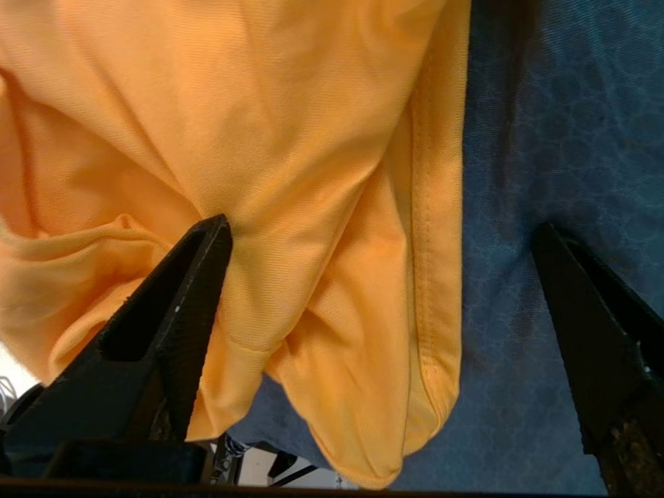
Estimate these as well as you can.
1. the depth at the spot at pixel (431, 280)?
12.8 centimeters
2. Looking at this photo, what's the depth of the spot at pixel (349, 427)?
13.5 centimeters
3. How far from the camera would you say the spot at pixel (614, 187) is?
11.1 centimeters
